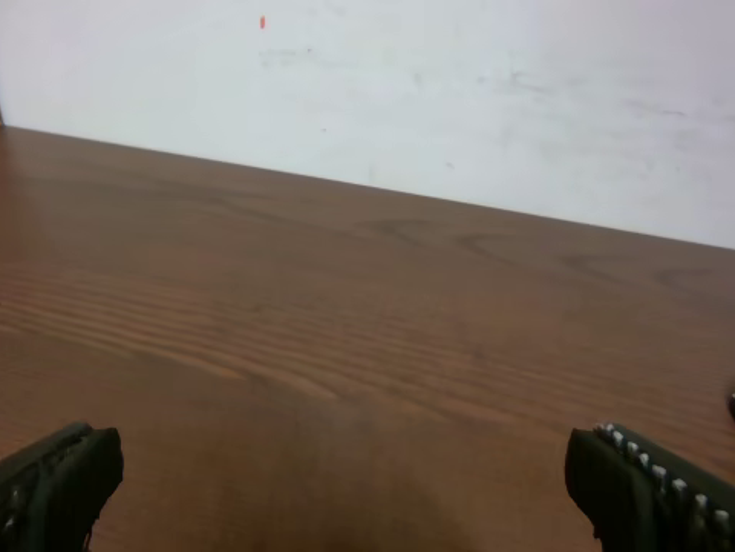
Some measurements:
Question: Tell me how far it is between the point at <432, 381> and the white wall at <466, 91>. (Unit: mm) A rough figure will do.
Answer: 342

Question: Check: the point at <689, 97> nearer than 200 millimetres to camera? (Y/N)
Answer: N

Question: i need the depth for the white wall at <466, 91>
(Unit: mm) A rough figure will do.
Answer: 542

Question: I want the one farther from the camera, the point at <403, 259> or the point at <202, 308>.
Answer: point at <403, 259>

